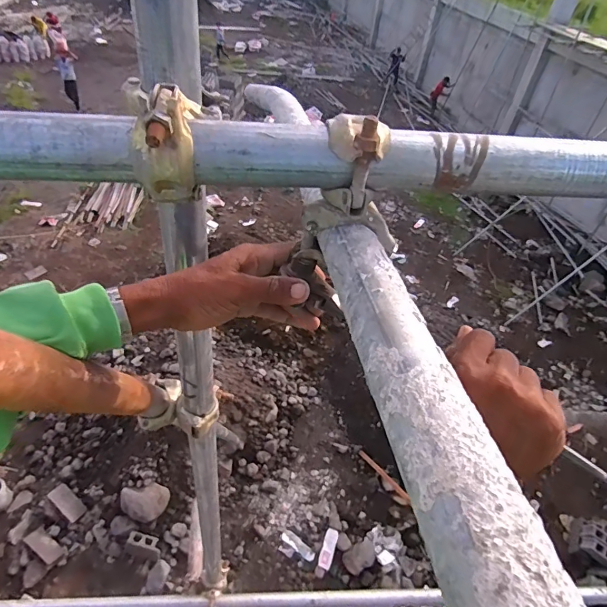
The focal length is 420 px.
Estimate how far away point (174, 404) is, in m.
0.642
